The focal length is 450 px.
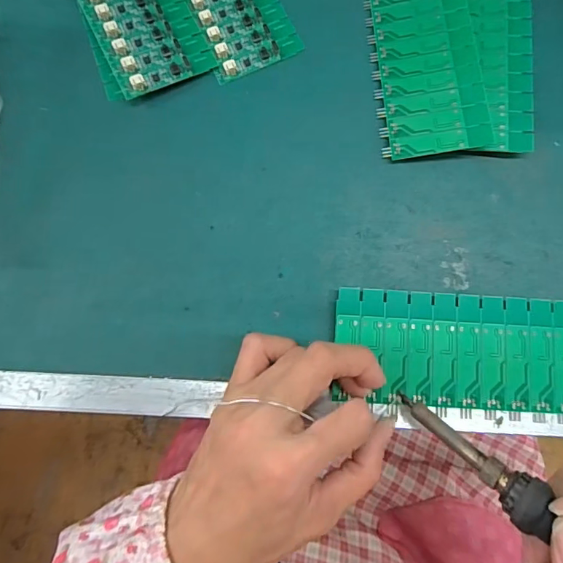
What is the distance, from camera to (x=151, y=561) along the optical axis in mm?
231

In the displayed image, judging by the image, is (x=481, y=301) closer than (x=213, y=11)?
Yes

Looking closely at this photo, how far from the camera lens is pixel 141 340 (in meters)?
0.280

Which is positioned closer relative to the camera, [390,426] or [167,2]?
[390,426]

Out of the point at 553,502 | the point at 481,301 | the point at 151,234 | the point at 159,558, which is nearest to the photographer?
the point at 553,502

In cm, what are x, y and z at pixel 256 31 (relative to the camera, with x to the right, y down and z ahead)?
(-1.7, -17.2, 28.7)

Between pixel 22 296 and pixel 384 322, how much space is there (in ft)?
0.716

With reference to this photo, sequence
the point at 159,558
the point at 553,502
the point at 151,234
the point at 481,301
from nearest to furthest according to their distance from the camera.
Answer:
the point at 553,502 → the point at 159,558 → the point at 481,301 → the point at 151,234

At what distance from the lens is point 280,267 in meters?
0.279

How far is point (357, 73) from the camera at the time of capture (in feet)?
0.932

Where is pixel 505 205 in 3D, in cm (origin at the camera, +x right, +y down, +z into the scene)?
(14.4, -5.0, 27.2)

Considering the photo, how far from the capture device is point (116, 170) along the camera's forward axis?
0.290 meters

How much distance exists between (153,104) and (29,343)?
0.542 feet

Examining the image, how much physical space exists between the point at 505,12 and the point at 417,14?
62 millimetres

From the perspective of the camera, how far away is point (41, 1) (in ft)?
0.981

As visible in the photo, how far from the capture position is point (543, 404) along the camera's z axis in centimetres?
25.5

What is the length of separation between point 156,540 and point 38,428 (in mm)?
902

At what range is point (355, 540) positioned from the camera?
36.1 cm

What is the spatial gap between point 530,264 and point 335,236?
0.123 meters

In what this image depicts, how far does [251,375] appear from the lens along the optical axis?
0.244 metres

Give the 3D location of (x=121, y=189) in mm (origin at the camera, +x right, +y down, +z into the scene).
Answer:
(-99, -61, 288)

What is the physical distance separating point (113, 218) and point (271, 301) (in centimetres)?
11.0

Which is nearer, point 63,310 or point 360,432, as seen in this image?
point 360,432
